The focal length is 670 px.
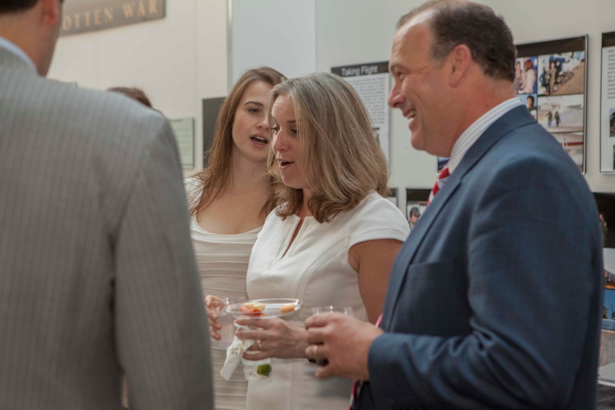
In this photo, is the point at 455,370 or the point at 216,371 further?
the point at 216,371

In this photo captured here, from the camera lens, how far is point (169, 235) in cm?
106

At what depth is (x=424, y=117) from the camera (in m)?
1.43

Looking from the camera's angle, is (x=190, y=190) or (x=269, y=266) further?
(x=190, y=190)

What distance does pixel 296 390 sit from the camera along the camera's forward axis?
2076mm

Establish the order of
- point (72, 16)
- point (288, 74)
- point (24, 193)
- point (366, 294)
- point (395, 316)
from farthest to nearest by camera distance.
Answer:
1. point (72, 16)
2. point (288, 74)
3. point (366, 294)
4. point (395, 316)
5. point (24, 193)

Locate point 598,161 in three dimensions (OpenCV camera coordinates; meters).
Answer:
(1.26, -0.19, 2.89)

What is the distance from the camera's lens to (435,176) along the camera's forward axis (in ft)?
11.6

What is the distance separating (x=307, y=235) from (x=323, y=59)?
81.1 inches

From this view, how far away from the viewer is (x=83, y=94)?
1.06 m

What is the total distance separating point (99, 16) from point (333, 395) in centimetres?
385

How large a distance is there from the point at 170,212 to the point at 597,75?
2.41 metres

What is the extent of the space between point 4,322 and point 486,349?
790 mm

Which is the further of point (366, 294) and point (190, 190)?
point (190, 190)

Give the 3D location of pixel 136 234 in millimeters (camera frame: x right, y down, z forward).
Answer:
(-266, 46, 1032)

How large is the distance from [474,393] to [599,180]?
201 cm

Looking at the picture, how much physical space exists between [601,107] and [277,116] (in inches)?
57.9

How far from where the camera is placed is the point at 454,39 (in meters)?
1.39

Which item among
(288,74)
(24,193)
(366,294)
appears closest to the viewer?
(24,193)

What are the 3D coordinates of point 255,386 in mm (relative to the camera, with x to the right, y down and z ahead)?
(-170, 594, 2182)

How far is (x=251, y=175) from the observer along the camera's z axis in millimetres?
2898

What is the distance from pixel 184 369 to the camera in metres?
1.08

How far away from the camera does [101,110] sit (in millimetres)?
1059
